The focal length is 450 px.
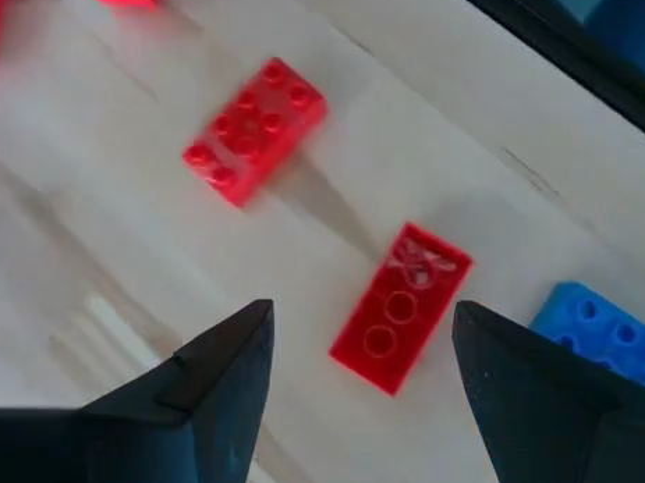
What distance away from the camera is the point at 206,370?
0.069 m

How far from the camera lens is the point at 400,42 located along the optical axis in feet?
0.721

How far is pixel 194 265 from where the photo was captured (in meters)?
0.218

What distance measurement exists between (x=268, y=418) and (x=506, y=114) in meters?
0.178

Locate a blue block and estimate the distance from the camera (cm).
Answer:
[626,358], 16.9 cm

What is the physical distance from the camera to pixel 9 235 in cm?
23.4

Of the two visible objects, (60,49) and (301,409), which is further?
(60,49)

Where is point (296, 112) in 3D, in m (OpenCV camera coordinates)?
(-0.012, -0.057, 0.200)

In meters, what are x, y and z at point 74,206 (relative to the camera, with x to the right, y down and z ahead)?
(-0.126, -0.018, 0.231)

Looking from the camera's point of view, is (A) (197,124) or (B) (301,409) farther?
(A) (197,124)

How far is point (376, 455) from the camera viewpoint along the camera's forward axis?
0.642 feet

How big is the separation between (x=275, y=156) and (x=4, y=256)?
0.497 ft

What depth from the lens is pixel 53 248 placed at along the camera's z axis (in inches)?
9.05

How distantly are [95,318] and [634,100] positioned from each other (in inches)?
10.75

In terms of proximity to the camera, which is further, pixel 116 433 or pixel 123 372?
pixel 123 372

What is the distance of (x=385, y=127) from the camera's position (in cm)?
21.5

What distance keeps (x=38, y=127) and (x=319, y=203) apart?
0.158 metres

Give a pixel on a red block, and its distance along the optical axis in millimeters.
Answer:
(401, 306), 181 millimeters

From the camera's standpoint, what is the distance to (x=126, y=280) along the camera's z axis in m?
0.222
